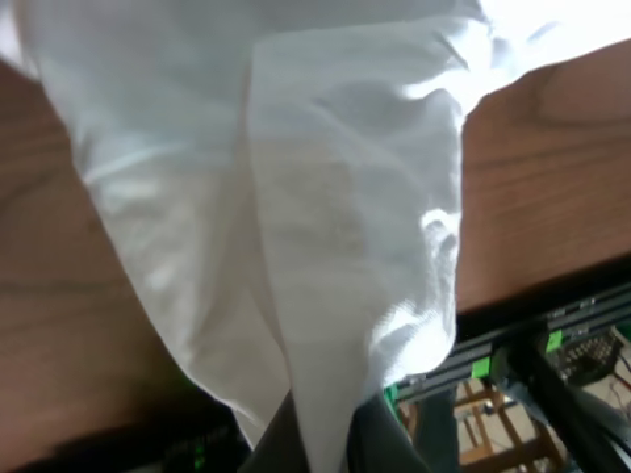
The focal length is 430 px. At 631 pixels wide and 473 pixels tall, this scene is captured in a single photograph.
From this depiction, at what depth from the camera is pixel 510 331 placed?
0.316m

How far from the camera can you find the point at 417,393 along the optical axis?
0.336m

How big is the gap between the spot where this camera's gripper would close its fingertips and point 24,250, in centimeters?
17.0

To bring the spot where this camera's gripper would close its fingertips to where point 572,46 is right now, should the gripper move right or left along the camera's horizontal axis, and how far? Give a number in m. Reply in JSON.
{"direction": "right", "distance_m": 0.119}

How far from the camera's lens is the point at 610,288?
0.317 metres

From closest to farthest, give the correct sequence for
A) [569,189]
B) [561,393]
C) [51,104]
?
[51,104] → [569,189] → [561,393]

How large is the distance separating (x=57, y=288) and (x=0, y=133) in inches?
3.25

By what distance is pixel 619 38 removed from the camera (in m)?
0.202

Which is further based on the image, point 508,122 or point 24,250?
point 508,122

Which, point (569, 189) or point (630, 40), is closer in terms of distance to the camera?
point (630, 40)

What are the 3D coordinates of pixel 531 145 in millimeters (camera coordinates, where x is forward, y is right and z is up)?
(231, 119, 50)

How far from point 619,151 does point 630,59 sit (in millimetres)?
60

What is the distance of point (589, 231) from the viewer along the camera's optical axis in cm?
29.3

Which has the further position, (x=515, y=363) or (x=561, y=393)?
(x=515, y=363)

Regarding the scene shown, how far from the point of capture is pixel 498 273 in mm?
297

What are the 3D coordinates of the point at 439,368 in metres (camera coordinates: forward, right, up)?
(0.324, 0.095, -0.101)

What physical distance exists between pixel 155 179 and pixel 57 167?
41 mm

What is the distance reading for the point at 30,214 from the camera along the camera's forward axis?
0.612 ft

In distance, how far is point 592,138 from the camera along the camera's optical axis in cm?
23.9

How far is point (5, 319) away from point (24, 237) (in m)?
0.056

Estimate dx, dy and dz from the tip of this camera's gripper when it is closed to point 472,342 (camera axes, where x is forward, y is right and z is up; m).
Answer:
(0.218, 0.115, -0.044)

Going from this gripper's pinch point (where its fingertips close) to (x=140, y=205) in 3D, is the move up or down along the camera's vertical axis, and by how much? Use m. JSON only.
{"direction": "up", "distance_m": 0.047}

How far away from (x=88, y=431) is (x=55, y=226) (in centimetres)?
17.5

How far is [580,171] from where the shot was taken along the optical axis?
0.254 meters

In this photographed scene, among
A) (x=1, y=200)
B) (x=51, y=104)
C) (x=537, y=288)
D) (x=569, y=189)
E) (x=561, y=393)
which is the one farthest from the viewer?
(x=537, y=288)

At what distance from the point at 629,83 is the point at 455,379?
0.772 ft

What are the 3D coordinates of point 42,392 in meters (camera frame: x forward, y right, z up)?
(0.257, -0.164, -0.094)
